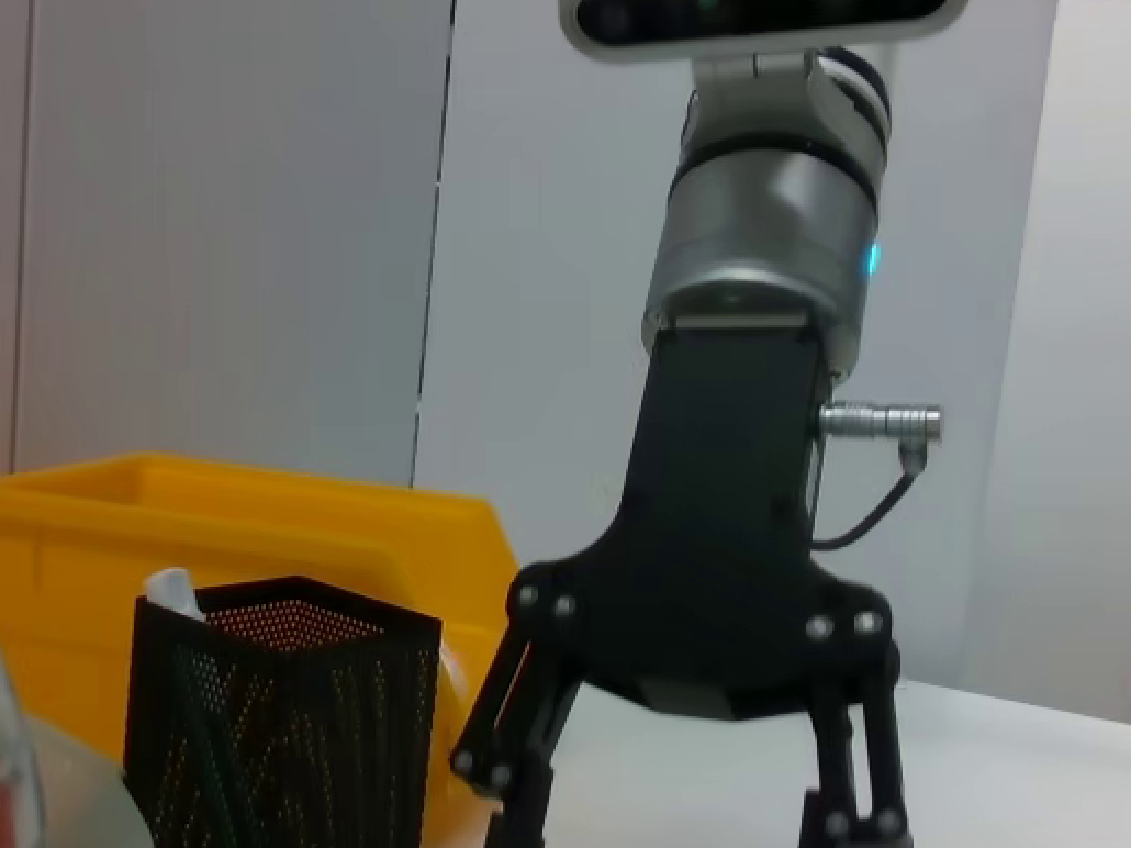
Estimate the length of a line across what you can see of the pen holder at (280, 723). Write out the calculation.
Actual span ≈ 9.5 cm
Edge pixels: (126, 778), (421, 803)
Span in the image = √((421 − 126)² + (803 − 778)²) = 296 px
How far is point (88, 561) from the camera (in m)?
0.530
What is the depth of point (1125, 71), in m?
2.360
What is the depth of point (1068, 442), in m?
2.576
